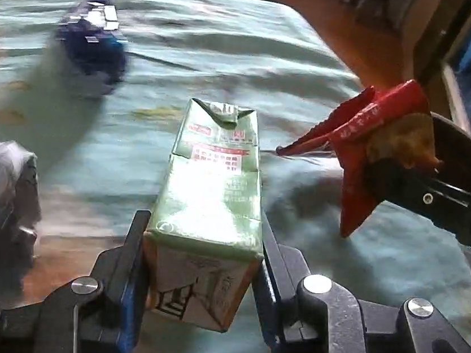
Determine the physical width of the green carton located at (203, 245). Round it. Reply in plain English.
The real-world width of the green carton located at (203, 245) is close to 3 cm.

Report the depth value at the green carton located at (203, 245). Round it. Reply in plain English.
The photo places the green carton located at (203, 245) at a depth of 8 cm.

